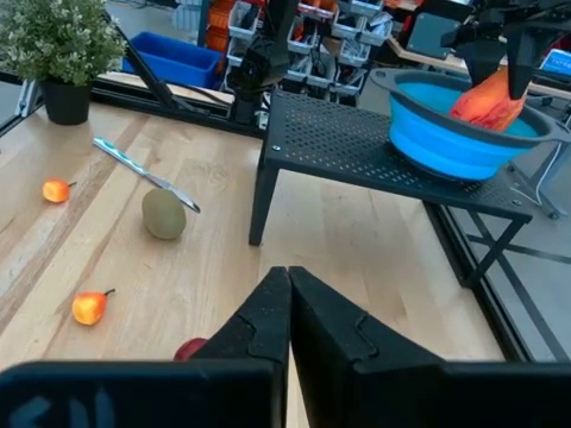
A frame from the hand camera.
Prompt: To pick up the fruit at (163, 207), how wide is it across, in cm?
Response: 5.1 cm

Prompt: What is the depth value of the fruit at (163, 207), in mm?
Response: 469 mm

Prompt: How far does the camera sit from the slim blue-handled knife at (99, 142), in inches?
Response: 24.1 in

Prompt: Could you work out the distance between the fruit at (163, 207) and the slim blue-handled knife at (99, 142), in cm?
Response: 22.4 cm

